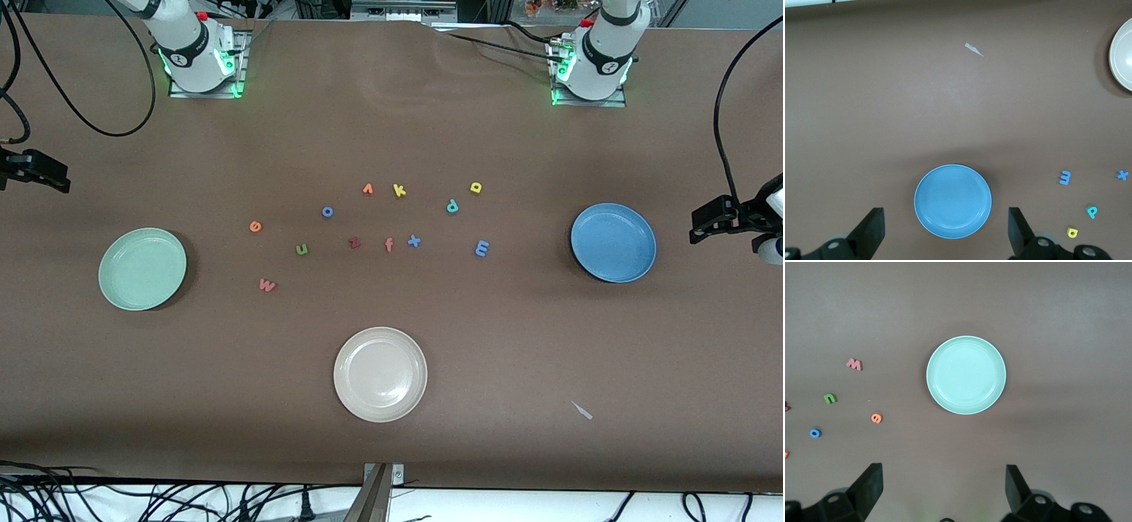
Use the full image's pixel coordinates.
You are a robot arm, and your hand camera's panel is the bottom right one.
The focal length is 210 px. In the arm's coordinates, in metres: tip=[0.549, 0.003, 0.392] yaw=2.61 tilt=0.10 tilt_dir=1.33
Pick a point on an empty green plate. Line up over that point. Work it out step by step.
Empty green plate: pixel (966, 374)
Where the gripper would land: (949, 384)
Gap right in the picture: about 0.043 m
Gap up in the picture: about 0.024 m
Picture right, in the arm's axes = (cos(yaw), sin(yaw)) = (cos(2.61), sin(2.61)) = (-0.862, 0.507)
Picture up, in the arm's axes = (-sin(yaw), cos(yaw)) = (-0.507, -0.862)
Move = gap right * picture right + gap up * picture up = 0.043 * (-0.862, 0.507) + 0.024 * (-0.507, -0.862) = (-0.049, 0.001) m
Target = tip + move = (0.549, 0.003) + (-0.049, 0.001) = (0.500, 0.004) m
Distance to move = sqrt((-0.049)^2 + 0.001^2) = 0.049 m
Lined up already (within 0.02 m)? 0.049 >= 0.02, so no
